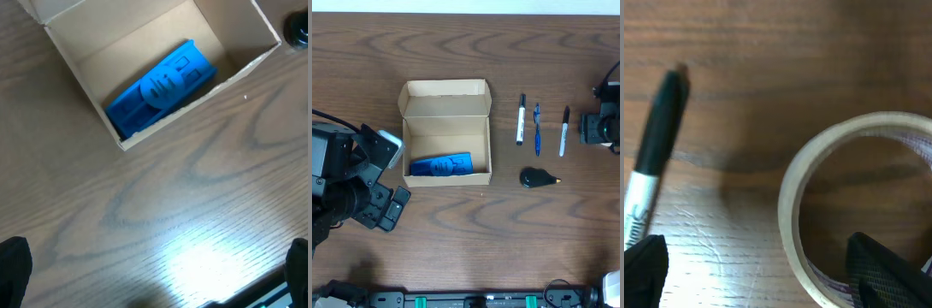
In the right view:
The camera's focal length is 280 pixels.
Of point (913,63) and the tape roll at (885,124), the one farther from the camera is point (913,63).
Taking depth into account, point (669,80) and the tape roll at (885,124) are 9.9 cm apart.
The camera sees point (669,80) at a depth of 12.7 cm.
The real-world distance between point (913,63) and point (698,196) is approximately 12.6 cm.
